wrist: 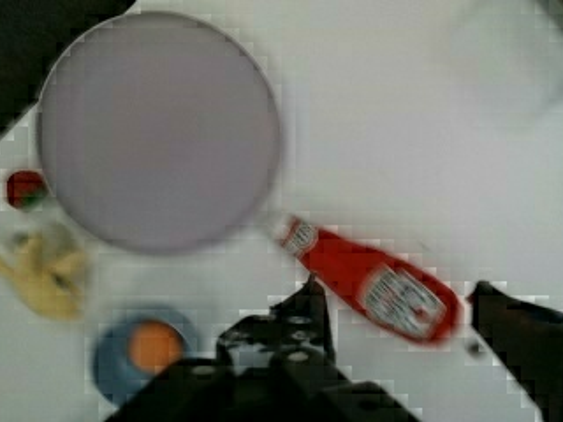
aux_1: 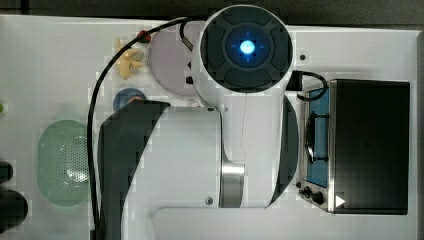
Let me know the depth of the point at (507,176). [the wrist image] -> 21.3 inches
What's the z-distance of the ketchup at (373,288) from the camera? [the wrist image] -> 19.7 inches
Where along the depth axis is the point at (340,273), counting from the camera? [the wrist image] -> 20.1 inches
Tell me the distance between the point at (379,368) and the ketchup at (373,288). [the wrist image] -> 3.7 inches
